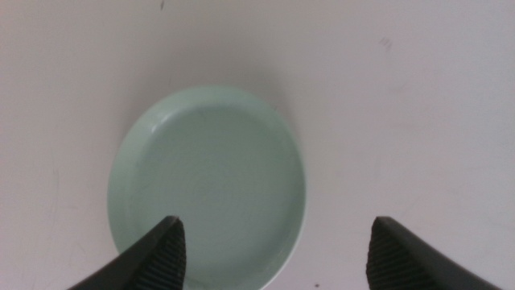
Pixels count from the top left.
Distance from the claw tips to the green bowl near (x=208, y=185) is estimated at 0.209 m.
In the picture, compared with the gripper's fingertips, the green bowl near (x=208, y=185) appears higher.
